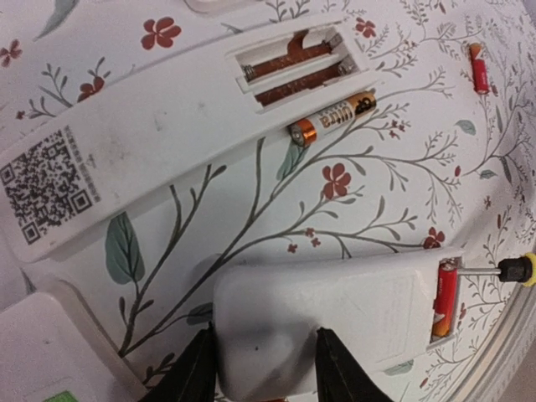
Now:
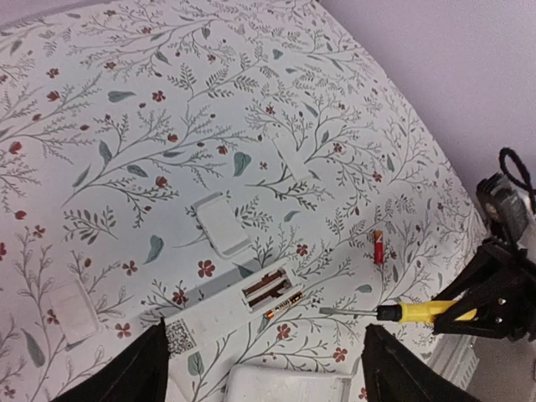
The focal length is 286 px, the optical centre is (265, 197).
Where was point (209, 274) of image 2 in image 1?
[167, 43]
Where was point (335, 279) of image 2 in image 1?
[425, 94]
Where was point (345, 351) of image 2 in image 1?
[442, 236]
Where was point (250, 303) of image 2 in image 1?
[259, 98]
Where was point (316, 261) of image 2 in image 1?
[392, 54]
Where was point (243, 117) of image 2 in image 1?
out of view
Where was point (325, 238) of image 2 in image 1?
[402, 23]
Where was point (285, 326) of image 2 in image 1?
[340, 168]
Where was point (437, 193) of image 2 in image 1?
[525, 40]
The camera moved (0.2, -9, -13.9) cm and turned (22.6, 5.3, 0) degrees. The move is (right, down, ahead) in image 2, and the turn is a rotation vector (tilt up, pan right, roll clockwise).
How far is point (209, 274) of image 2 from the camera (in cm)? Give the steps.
In image 1: (167, 43)
Lens distortion: too large to triangulate
Estimated depth ≈ 24.9 cm
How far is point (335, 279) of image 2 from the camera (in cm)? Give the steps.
In image 1: (425, 94)
Lens distortion: too large to triangulate
Estimated depth ≈ 30.0 cm
